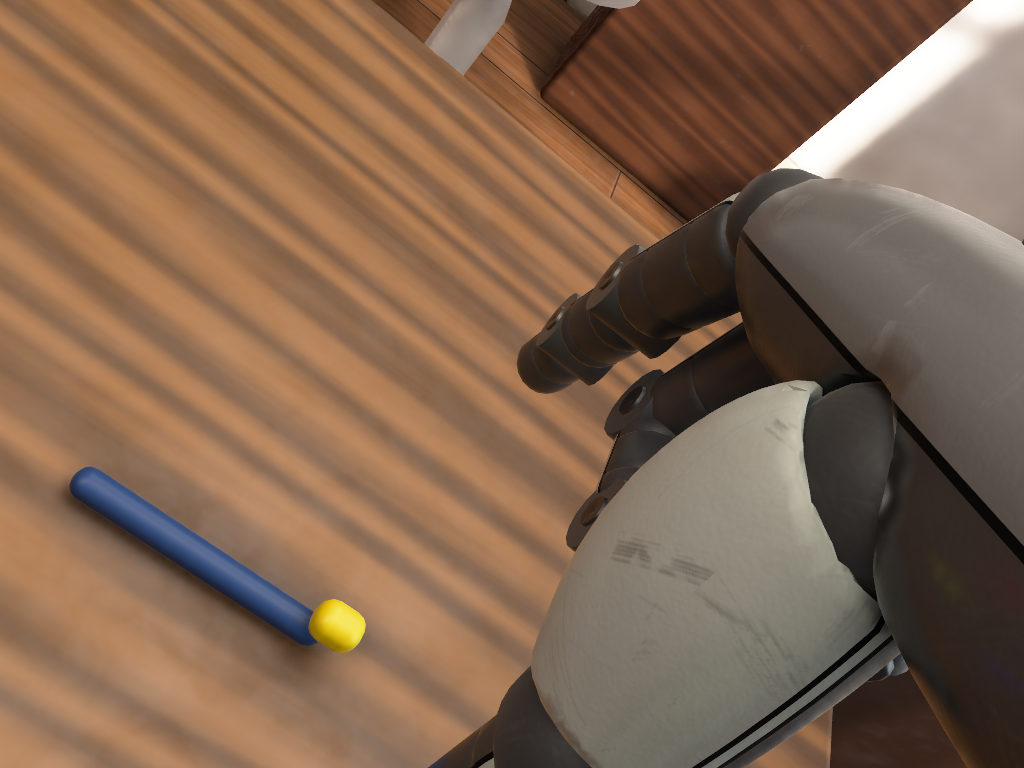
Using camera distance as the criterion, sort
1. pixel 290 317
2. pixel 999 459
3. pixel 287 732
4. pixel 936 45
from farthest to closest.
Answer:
pixel 936 45
pixel 290 317
pixel 287 732
pixel 999 459

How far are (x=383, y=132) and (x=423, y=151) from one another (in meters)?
0.034

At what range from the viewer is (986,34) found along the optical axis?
2.505 meters

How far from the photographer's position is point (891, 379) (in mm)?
75

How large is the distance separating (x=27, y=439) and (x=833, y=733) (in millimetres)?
688

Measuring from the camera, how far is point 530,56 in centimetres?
248.2

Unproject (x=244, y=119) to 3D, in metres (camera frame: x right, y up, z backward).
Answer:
(-0.175, 0.173, -0.638)

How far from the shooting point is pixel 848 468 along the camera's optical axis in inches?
2.90

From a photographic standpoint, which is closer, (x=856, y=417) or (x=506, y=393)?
(x=856, y=417)

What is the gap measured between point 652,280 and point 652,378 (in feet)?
0.071

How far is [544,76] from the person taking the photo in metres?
2.473

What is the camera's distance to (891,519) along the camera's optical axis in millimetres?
69

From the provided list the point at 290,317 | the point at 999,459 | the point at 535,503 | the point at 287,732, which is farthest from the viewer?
the point at 535,503

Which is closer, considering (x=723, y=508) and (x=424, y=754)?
(x=723, y=508)

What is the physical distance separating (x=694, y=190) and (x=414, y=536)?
80.43 inches

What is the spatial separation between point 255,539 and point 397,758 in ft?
0.427

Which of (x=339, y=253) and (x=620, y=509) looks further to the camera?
(x=339, y=253)

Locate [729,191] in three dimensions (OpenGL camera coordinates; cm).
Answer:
(54.1, 47.9, -242.1)

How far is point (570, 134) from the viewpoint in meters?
2.409

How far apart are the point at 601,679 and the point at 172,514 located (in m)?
0.433

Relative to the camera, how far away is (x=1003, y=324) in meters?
0.071

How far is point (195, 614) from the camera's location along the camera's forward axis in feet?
1.507

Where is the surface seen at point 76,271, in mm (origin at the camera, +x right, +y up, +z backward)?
(-229, 59, -512)
